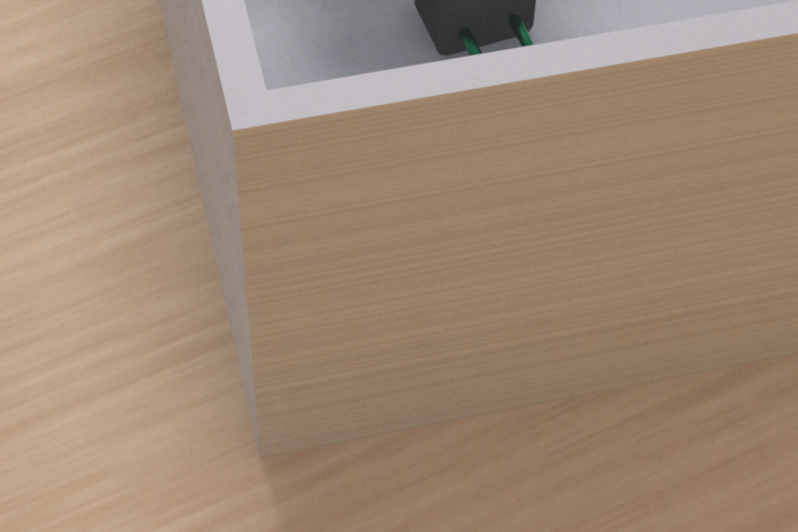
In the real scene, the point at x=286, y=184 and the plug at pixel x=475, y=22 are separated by 215 mm, point to point.
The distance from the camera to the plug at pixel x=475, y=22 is 743 mm.
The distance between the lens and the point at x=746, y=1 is 771 mm.
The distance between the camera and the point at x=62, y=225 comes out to 713 mm.
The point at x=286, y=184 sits 546 mm from the camera.
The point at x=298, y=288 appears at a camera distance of 588 mm.
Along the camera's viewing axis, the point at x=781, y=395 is 679 mm out.
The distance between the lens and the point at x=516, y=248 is 596 mm.
